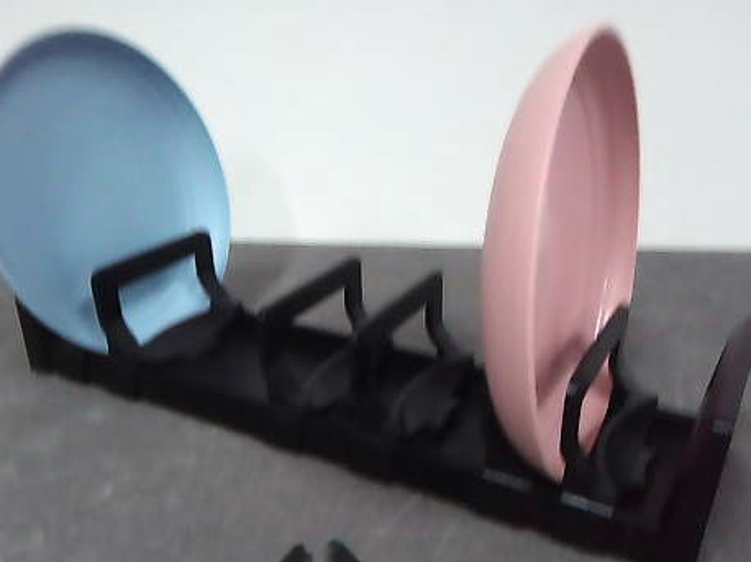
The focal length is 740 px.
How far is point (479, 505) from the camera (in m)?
0.351
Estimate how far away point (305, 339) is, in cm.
49.7
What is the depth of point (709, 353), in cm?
50.3
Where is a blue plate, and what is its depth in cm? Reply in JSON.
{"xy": [97, 181], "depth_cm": 48.0}
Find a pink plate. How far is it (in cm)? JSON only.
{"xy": [566, 264], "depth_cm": 39.1}
